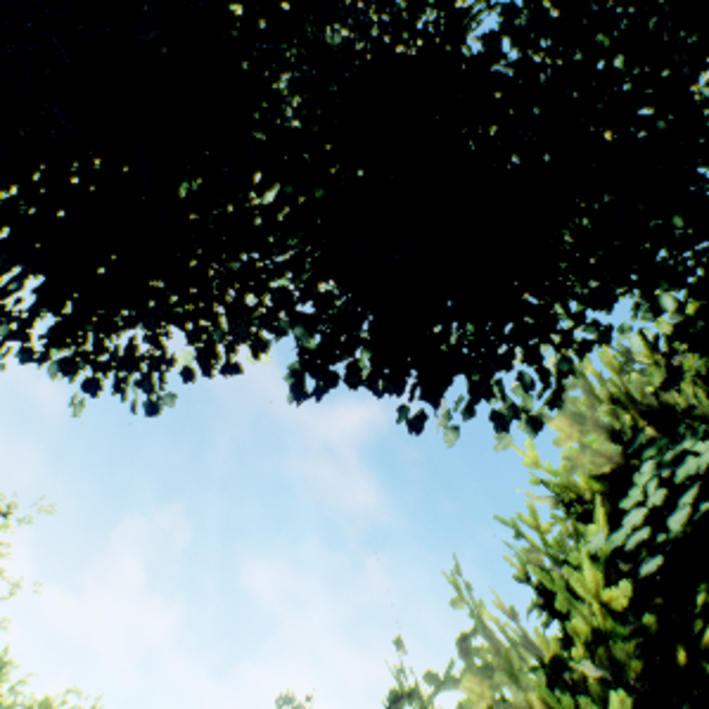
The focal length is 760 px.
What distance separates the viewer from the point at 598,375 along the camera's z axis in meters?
10.8

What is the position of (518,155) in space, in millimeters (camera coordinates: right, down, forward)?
(1591, -1905, 7021)

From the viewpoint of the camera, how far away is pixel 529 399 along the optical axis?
27.0 ft

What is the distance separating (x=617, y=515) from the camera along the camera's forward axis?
10407 millimetres

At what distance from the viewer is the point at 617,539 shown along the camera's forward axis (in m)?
7.59

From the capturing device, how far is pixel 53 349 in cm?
858

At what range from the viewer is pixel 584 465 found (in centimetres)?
1081

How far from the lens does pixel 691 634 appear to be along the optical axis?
7727 millimetres

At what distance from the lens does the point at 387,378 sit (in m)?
7.92

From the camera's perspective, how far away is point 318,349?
8399 millimetres
